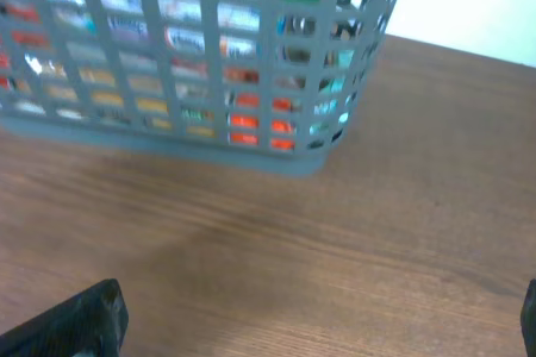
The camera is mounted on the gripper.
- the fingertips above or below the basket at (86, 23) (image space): below
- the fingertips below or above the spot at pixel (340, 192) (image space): below
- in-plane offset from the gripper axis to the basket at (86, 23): 16.3 cm left / 4.7 cm up
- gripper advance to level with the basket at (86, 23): 20.1 cm
